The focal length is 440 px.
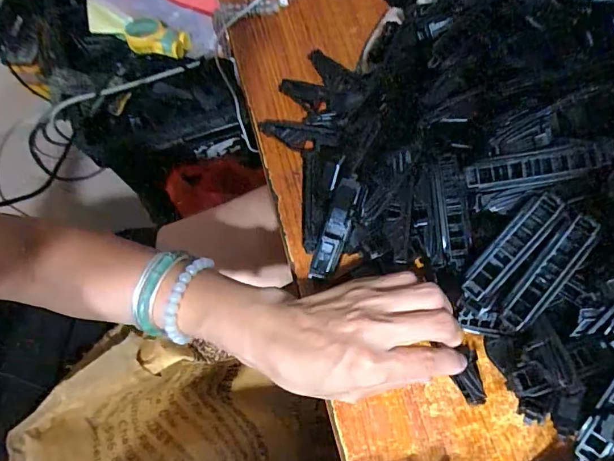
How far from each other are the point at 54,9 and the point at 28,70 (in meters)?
0.22

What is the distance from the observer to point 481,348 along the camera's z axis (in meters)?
0.30

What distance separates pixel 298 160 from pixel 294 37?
4.87 inches

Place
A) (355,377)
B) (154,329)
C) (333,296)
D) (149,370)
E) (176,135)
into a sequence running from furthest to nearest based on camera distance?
(176,135), (149,370), (154,329), (333,296), (355,377)

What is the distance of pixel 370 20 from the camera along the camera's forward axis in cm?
40.1

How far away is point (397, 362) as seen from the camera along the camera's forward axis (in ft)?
0.80

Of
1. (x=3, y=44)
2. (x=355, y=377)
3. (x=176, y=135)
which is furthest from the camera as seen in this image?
(x=3, y=44)

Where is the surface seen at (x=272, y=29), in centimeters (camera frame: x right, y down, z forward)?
(-3.0, -18.4, 40.5)

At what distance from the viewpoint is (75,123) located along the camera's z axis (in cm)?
76.6

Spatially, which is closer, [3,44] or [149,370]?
[149,370]

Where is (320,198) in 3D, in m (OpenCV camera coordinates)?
(0.011, -0.024, 0.328)

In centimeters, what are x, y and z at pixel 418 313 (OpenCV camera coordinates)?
(6.5, 4.8, 25.1)

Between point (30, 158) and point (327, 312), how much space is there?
1.14m

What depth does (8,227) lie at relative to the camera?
0.31 metres

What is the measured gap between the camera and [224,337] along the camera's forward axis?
0.938 ft

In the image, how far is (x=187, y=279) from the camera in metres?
0.30

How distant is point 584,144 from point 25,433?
46.4 centimetres

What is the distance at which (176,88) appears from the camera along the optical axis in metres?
0.78

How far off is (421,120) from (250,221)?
201mm

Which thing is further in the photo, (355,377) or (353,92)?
(353,92)

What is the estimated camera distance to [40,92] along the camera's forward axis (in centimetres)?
108.4

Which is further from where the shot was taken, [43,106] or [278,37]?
[43,106]

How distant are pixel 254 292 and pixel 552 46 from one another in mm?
249
